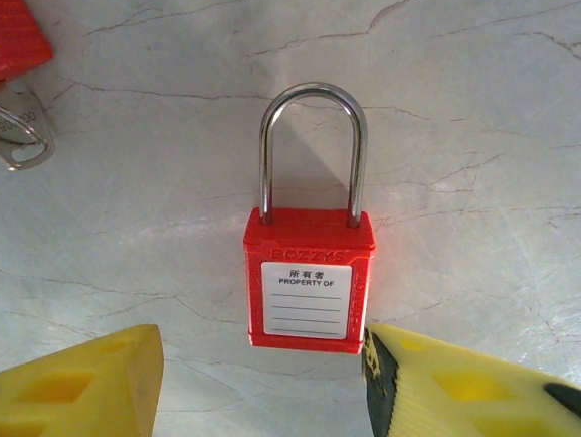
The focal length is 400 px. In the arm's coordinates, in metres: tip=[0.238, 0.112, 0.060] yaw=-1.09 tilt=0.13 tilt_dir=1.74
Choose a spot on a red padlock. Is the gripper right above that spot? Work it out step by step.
Red padlock: pixel (308, 287)
Where the gripper would land: (272, 270)
Offset right in the image ≈ 0.012 m
Offset up in the image ≈ -0.006 m
Image right, in the arm's axes = (cos(yaw), sin(yaw)) = (cos(-1.09), sin(-1.09)) = (0.462, -0.887)
Image up, in the arm's axes = (-sin(yaw), cos(yaw)) = (0.887, 0.462)
Move = offset right × image right + offset up × image up = 0.012 × (0.462, -0.887) + (-0.006) × (0.887, 0.462) = (0.000, -0.013) m
Goal = tip + move = (0.238, 0.112) + (0.000, -0.013) = (0.238, 0.099) m
Distance to move = √(0.000² + (-0.013)²) = 0.013 m
Lined up (within 0.02 m)? 0.013 < 0.02, so yes
